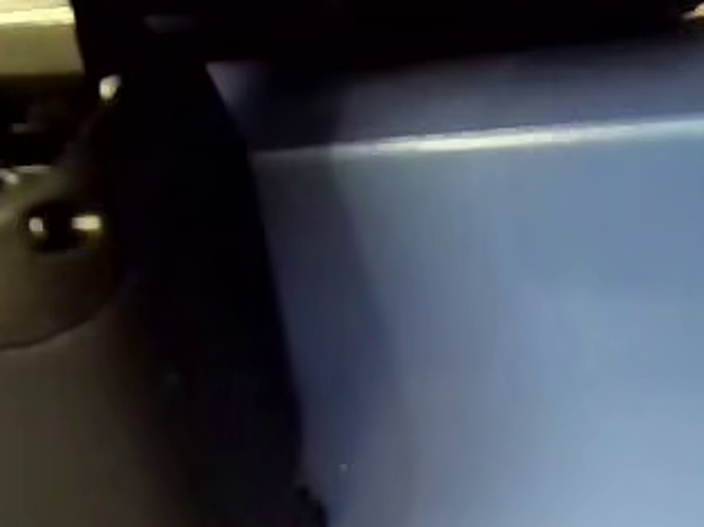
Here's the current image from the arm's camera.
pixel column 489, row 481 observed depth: 0.09 m.
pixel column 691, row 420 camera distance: 0.08 m.
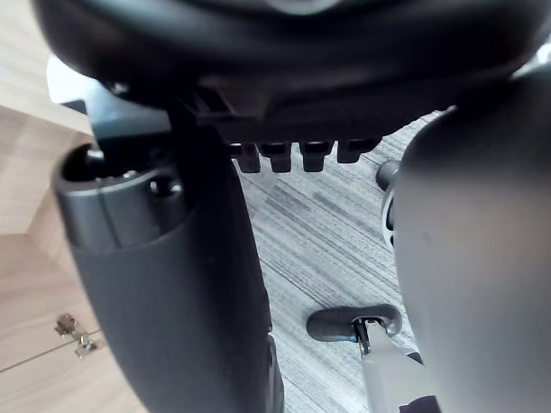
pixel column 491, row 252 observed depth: 0.07 m.
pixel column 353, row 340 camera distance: 0.57 m.
